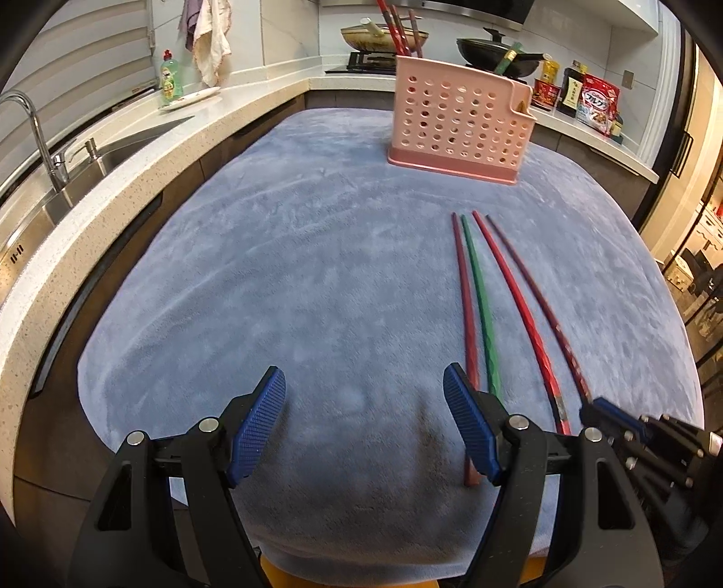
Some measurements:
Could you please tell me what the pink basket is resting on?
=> A table with a blue-grey covering
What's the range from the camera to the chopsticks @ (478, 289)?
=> 202 mm
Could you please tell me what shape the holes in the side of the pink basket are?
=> Round
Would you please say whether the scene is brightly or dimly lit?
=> Brightly lit
